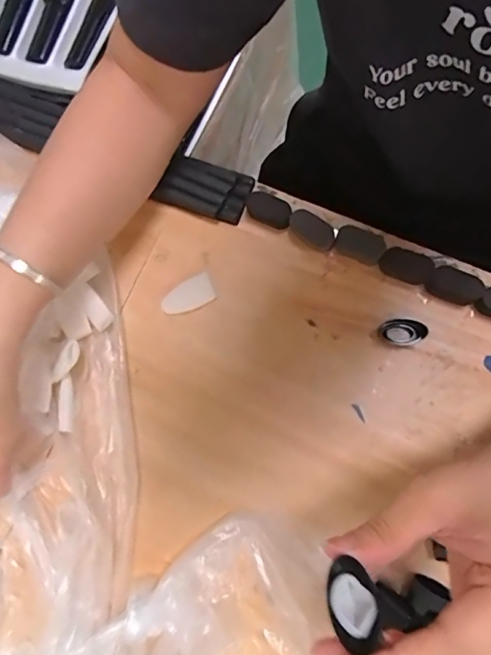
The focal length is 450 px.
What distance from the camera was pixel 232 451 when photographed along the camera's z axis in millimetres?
331

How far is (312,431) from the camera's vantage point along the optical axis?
13.08 inches

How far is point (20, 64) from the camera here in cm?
43.8

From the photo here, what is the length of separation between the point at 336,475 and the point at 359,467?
0.018 meters

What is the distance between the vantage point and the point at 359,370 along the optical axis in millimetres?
337

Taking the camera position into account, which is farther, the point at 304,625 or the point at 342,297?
the point at 342,297

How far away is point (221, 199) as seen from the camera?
356 millimetres

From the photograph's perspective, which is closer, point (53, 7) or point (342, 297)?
point (342, 297)

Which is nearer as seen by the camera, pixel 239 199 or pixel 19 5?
pixel 239 199

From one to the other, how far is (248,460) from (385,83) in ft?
0.864

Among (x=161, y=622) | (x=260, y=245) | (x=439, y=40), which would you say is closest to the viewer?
(x=439, y=40)

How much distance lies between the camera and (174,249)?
36.9cm

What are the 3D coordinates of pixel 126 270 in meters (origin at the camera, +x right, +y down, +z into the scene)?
(-0.097, -0.047, 0.366)

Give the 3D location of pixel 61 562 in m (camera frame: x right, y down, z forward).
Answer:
(-0.130, 0.167, 0.318)

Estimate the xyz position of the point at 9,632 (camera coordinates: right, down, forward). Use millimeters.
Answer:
(-173, 223, 329)

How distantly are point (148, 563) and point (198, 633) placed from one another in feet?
0.225

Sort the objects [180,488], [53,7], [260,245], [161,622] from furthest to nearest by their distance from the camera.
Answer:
1. [53,7]
2. [260,245]
3. [180,488]
4. [161,622]

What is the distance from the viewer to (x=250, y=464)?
1.083ft

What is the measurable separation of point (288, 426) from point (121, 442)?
0.128m

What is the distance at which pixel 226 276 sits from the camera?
0.358 metres

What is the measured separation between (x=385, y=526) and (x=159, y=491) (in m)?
0.186

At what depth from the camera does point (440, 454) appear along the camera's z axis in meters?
0.321

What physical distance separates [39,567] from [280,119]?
1016mm
